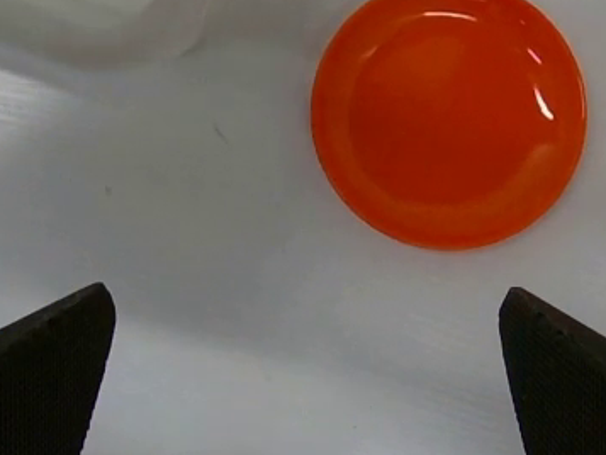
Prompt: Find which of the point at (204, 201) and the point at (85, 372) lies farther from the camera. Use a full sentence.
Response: From the camera's viewpoint, the farther of the point at (204, 201) and the point at (85, 372) is the point at (204, 201).

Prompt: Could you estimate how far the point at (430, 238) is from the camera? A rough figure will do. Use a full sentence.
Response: The distance between the lens and the point at (430, 238) is 37 cm.

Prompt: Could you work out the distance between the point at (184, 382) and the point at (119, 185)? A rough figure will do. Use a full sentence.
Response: The distance from the point at (184, 382) to the point at (119, 185) is 12 cm.

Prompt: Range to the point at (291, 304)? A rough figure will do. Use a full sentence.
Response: The distance between the lens and the point at (291, 304) is 38 cm.

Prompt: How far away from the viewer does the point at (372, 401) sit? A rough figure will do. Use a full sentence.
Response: The point at (372, 401) lies at roughly 37 cm from the camera.

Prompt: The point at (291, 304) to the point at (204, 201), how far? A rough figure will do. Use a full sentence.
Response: The real-world distance between the point at (291, 304) and the point at (204, 201) is approximately 8 cm.

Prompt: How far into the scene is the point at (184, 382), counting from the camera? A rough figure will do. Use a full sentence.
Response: The point at (184, 382) has a depth from the camera of 38 cm.

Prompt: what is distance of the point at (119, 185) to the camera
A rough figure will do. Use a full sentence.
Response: The image puts the point at (119, 185) at a depth of 38 cm.

